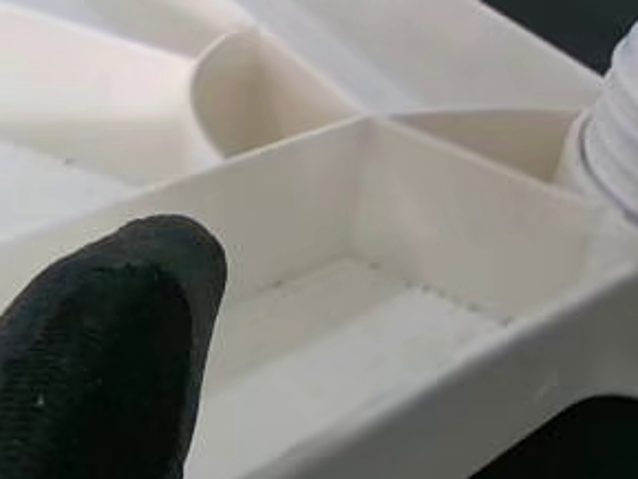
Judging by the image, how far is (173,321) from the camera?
0.086 meters

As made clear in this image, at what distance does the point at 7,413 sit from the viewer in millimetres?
69

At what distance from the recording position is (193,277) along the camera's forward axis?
0.090 meters

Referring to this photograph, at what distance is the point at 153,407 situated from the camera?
0.081m

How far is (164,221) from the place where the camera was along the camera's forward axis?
0.100 m

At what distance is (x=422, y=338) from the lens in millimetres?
192

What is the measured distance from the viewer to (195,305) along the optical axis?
90 millimetres

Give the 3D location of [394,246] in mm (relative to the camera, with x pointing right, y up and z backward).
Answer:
(17, -2, -205)

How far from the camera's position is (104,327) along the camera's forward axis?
77mm

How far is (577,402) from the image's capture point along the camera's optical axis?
0.184 m
